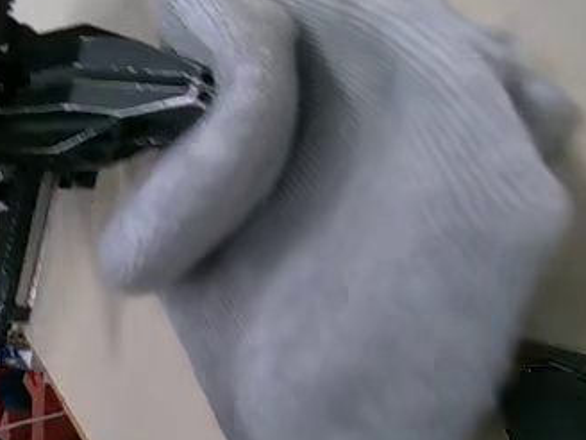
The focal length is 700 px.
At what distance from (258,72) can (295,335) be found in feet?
0.130

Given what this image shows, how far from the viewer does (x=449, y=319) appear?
86 millimetres

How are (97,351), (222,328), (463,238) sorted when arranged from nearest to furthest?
(463,238) < (222,328) < (97,351)

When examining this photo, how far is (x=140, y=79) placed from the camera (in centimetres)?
14.7

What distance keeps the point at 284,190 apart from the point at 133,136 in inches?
2.00

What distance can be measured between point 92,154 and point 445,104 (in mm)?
98

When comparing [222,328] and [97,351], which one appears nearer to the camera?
[222,328]

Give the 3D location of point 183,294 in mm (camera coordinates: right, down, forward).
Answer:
(-21, 14, 134)

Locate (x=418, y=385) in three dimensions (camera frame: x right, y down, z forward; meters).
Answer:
(0.015, 0.021, 0.088)

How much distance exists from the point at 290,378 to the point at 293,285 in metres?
0.015

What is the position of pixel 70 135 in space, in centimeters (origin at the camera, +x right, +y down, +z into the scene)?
(-5.2, -2.0, 16.0)

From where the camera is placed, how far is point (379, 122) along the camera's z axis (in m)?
0.099

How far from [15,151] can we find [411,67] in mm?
116

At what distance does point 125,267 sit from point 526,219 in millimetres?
62

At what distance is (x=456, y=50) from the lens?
95 millimetres

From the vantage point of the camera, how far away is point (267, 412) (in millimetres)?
100

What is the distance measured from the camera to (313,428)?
9.5cm

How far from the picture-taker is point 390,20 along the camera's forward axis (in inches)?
4.01

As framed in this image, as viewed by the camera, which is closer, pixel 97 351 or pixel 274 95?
pixel 274 95

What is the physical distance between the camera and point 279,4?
0.117 meters

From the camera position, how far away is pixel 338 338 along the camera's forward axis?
9.1 cm

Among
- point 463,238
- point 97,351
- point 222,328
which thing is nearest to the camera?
point 463,238
